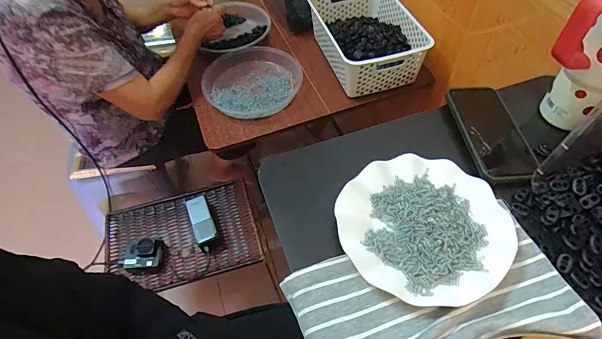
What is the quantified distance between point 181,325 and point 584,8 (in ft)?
1.699

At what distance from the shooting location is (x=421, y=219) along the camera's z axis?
40.8 centimetres

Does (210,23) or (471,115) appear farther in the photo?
(210,23)

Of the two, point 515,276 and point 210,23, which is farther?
point 210,23

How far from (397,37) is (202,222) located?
2.147 feet

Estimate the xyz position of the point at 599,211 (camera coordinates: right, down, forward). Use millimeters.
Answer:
(322, 46, 396)

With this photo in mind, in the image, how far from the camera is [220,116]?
2.803 ft

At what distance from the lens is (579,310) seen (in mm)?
347

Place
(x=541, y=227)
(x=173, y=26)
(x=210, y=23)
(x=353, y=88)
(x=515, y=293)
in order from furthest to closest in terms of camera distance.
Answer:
1. (x=173, y=26)
2. (x=210, y=23)
3. (x=353, y=88)
4. (x=541, y=227)
5. (x=515, y=293)

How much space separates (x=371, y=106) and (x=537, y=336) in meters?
0.624

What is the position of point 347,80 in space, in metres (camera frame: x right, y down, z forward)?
(0.105, -0.202, 0.840)

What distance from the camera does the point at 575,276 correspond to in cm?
38.7

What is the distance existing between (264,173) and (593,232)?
0.381 metres

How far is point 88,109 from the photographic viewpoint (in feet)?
2.941

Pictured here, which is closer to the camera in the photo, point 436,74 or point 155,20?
point 436,74

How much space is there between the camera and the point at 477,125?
0.591m

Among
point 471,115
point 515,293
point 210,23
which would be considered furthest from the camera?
point 210,23

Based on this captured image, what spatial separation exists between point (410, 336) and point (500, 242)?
0.470 feet

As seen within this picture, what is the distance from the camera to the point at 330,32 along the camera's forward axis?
92.4 cm

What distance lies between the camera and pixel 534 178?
44.8 centimetres

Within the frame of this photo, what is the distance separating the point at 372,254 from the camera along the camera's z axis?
39.7 centimetres

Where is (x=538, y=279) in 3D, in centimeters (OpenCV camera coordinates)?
(24.9, 11.6, 38.4)

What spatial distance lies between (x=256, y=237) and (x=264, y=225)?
37.2cm
